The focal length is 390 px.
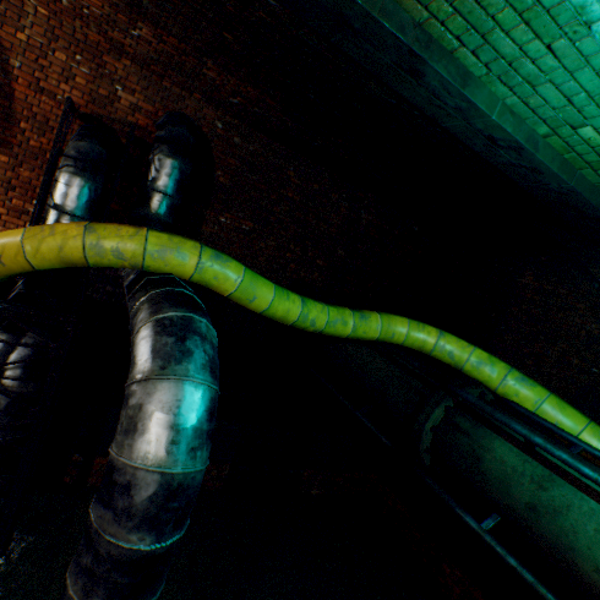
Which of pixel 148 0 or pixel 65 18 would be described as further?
pixel 65 18

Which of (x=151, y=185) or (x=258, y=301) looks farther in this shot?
(x=151, y=185)

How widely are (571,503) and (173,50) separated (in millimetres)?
6905

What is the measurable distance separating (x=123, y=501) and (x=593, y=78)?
13.1 feet

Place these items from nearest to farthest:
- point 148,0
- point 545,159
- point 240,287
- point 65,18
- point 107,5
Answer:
1. point 545,159
2. point 240,287
3. point 148,0
4. point 107,5
5. point 65,18

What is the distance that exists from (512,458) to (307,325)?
258 centimetres

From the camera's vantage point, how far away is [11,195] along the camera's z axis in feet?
19.1

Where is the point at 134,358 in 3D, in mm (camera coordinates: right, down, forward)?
(-1145, 405, 2688)

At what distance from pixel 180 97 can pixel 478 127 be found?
501cm

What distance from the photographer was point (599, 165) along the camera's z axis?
3505 millimetres

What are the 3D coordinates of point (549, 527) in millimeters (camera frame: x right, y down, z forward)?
(2173, 1989, 3409)

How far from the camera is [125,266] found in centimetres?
368

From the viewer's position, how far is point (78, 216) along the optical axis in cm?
518

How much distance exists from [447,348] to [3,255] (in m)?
5.12

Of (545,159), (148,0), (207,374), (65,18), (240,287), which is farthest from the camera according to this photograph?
(65,18)

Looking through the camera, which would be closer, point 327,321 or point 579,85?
point 579,85

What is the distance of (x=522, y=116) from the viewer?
3.15 metres

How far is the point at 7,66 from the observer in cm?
541

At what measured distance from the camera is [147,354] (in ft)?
8.56

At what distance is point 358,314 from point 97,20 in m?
5.23

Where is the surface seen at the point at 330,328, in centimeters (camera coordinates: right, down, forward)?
(38, 38, 508)

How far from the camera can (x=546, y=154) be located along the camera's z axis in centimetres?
342

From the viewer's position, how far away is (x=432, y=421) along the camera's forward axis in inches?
179
